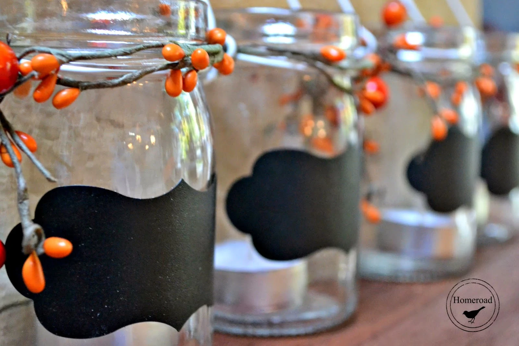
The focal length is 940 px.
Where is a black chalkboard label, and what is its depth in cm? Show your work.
Position in the image: (121, 260)
Opposite edges: (10, 278), (212, 242)
Apparent size = √((212 - 10)² + (278 - 242)²) = 205 px
Physical size ≈ 6.2 cm
Distance from the camera = focal length × physical size / apparent size = 940 × 6.2 / 205 = 28.4 cm
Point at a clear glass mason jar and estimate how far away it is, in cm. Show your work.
Position in the image: (286, 179)
Opposite edges: (281, 335), (286, 10)
Apparent size = √((286 - 281)² + (335 - 10)²) = 325 px
Physical size ≈ 12.6 cm
Distance from the camera = focal length × physical size / apparent size = 940 × 12.6 / 325 = 36.4 cm
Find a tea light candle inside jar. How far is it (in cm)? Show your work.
Position in the image: (256, 280)
Opposite edges: (215, 270), (306, 292)
Apparent size = √((306 - 215)² + (292 - 270)²) = 94 px
Physical size ≈ 3.6 cm
Distance from the camera = focal length × physical size / apparent size = 940 × 3.6 / 94 = 36.0 cm
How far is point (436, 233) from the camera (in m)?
0.443
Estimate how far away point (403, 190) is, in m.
0.447
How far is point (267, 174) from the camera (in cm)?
35.5
